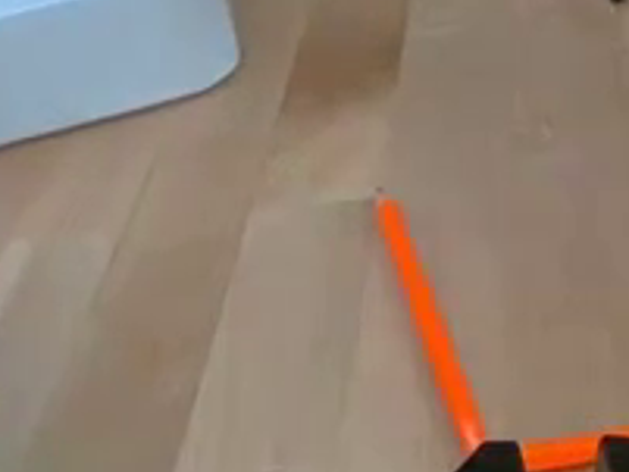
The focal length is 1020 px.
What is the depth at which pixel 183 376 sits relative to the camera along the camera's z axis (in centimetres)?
31.7

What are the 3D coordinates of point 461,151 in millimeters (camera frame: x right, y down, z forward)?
(54, -30, 370)

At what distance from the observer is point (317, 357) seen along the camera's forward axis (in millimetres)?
309

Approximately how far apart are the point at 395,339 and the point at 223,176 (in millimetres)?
119

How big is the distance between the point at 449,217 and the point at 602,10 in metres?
0.139

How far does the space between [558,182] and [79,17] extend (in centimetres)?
19.5

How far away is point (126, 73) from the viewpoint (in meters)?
0.431

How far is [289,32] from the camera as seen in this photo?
18.43 inches

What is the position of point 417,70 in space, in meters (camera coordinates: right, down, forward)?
(0.044, -0.067, 0.420)

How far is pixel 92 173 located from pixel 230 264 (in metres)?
0.092

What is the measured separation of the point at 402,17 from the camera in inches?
17.91

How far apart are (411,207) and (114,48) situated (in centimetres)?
14.6

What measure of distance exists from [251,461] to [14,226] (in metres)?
0.165

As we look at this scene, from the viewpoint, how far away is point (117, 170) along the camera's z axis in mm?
415

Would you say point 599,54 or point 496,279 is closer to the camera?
point 496,279

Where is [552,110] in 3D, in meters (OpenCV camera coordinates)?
(0.089, -0.047, 0.375)

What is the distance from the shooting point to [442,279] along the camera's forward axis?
12.63 inches

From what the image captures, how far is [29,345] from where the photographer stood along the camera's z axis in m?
0.347

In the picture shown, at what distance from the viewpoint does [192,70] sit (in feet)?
1.434
